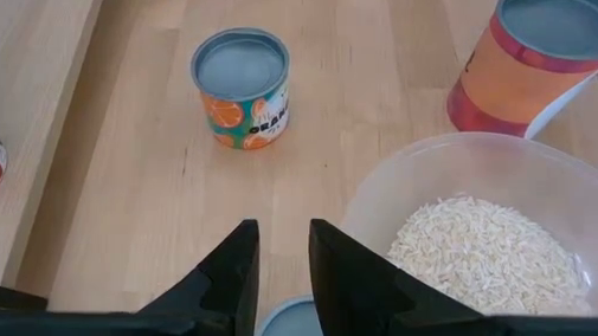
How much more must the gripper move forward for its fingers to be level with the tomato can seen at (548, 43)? Roughly 12.2 centimeters
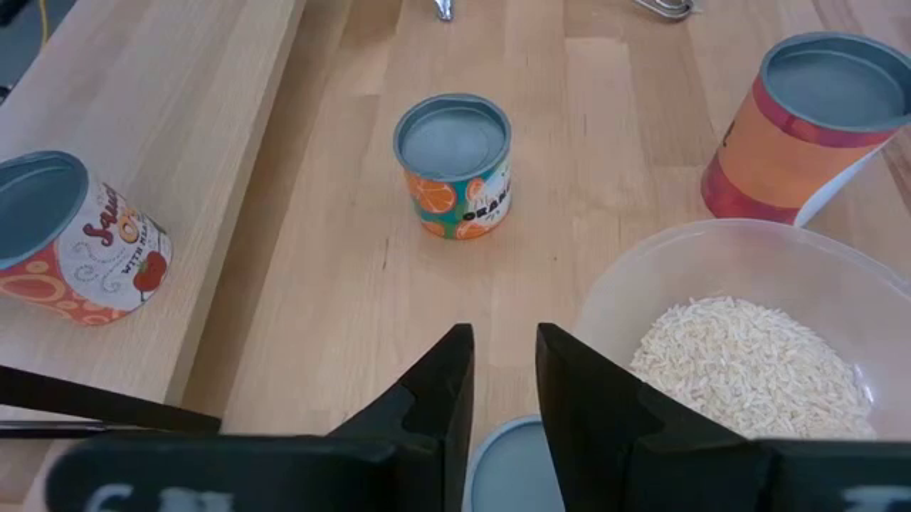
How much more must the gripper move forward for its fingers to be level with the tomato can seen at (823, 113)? Roughly 12.2 centimeters
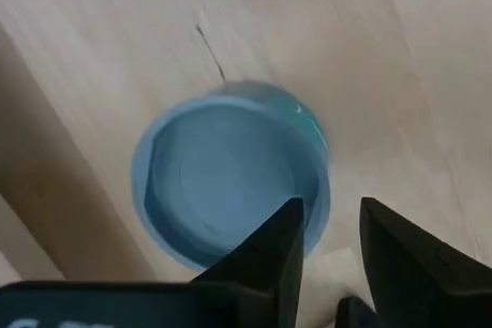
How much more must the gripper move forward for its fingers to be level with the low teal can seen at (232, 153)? Roughly 1.8 centimeters
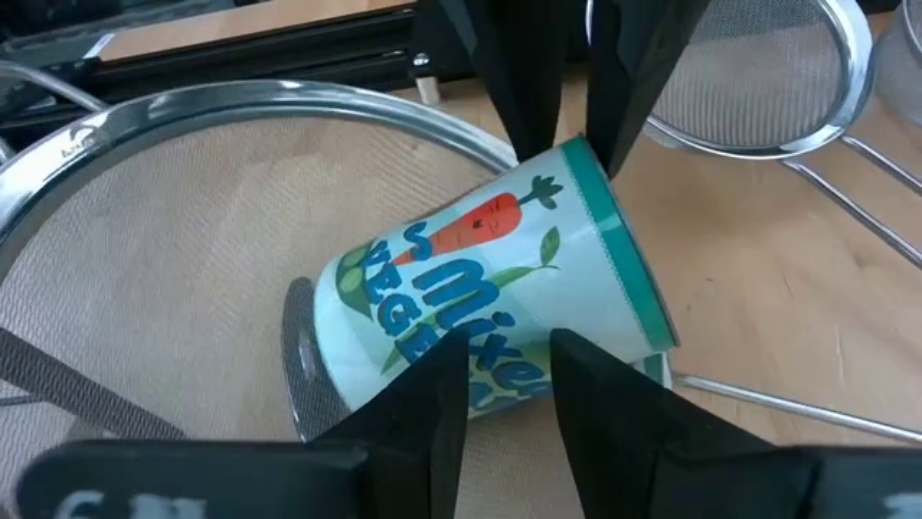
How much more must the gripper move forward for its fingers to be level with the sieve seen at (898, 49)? Roughly 11.1 centimeters
